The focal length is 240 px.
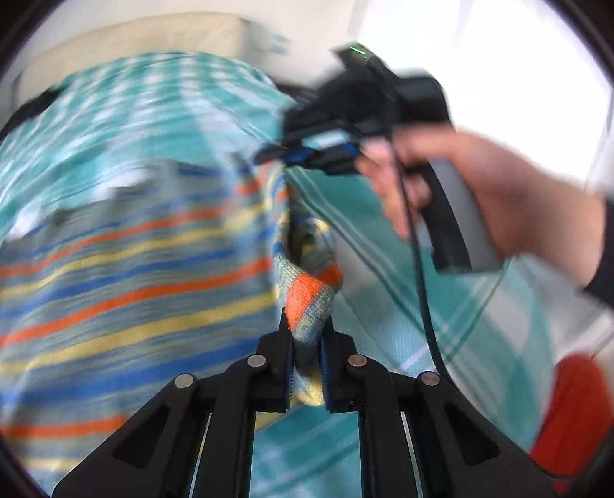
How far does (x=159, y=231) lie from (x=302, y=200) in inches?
6.07

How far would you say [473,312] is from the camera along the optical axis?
0.209 meters

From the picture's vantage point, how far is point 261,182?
23.8 cm

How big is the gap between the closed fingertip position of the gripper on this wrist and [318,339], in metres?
0.037

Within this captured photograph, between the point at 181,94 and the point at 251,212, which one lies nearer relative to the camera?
the point at 251,212

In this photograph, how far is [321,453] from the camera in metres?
0.101

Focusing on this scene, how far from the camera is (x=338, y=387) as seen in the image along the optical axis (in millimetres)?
66

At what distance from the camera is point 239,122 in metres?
0.389

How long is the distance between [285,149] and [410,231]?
14.3cm

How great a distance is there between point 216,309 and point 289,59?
6.504 feet

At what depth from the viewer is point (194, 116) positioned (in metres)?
0.400

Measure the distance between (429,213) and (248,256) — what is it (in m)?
0.134

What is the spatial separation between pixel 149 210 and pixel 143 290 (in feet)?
0.306

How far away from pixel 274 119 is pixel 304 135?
302mm

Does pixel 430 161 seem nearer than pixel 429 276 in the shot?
Yes

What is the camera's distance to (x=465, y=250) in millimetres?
125

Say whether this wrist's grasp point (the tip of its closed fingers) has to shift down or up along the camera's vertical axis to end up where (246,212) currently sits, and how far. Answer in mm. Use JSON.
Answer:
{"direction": "up", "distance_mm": 72}

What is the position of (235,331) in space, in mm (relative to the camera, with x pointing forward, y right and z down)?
(145, -44, 51)

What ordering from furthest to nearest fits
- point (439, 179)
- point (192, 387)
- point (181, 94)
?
point (181, 94), point (439, 179), point (192, 387)

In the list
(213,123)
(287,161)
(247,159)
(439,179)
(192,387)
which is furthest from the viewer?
(213,123)

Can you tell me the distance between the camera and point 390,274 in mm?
217

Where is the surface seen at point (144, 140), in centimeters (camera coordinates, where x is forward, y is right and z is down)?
(27.8, -24.8, -17.8)

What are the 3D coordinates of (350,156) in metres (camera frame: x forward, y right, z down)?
(0.215, 0.046, -0.096)

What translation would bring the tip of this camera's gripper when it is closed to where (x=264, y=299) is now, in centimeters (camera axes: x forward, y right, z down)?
(3.5, -2.7, -0.2)

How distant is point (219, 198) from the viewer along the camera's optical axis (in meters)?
0.210

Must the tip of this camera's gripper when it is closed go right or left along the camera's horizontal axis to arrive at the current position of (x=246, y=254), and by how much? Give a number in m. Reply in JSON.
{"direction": "left", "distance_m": 0.042}
